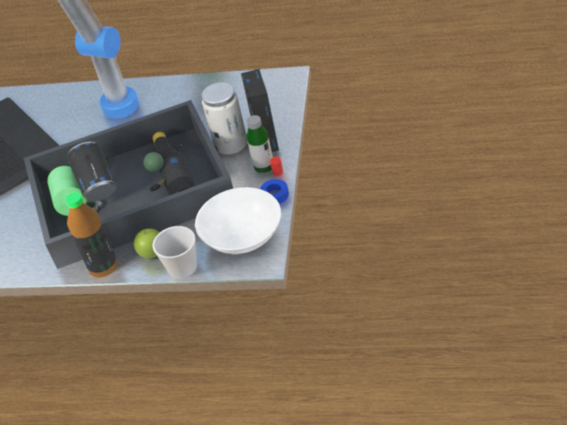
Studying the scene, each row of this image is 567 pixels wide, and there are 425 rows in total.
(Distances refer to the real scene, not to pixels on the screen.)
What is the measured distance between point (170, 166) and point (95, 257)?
10.92 inches

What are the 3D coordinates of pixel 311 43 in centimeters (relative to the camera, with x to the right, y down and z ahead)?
(10.4, -62.7, 342.8)

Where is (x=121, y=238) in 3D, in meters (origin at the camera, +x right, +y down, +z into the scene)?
(-0.338, 0.054, 1.925)

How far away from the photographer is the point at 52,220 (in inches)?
79.55

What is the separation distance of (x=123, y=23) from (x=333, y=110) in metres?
1.092

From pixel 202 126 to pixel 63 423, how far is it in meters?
0.903

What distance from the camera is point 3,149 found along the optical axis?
2.212m

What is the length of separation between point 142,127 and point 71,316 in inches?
30.79

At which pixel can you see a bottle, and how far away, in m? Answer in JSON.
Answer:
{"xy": [259, 144], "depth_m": 1.973}

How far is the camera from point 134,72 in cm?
347.0

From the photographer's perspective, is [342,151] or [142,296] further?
[342,151]

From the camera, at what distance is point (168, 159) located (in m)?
2.015

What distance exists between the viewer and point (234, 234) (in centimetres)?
190.3

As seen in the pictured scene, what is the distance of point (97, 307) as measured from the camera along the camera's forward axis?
2.664 meters

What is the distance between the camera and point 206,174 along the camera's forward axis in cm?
205.1

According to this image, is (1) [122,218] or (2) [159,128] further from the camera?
(2) [159,128]

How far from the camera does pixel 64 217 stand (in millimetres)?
2021

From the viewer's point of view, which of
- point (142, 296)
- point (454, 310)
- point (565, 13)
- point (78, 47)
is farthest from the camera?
point (565, 13)
